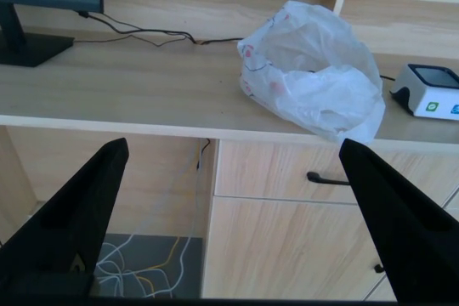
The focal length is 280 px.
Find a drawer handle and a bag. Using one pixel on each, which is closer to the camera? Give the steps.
Drawer handle: pixel (313, 175), depth ~ 49.7 cm
Bag: pixel (311, 76), depth ~ 38.7 cm
Comparison: 38.7 < 49.7
Closer: bag
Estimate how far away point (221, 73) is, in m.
0.629
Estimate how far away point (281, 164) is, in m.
0.489
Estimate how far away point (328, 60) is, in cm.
59.4
